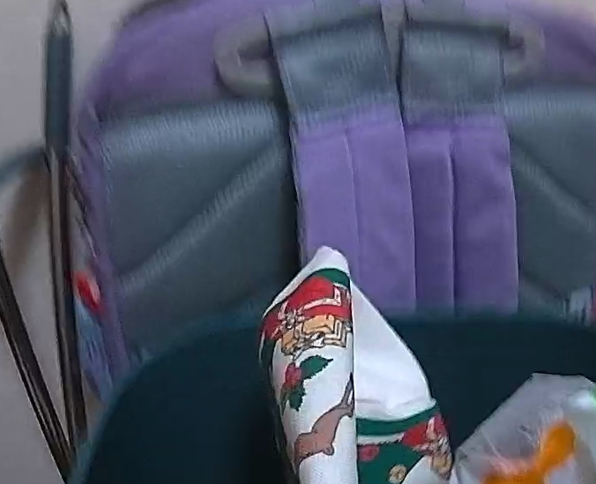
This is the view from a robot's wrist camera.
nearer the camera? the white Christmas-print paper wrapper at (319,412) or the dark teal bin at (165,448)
white Christmas-print paper wrapper
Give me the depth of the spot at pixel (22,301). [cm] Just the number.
52.4
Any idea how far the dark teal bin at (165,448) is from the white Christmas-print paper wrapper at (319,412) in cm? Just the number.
13.7
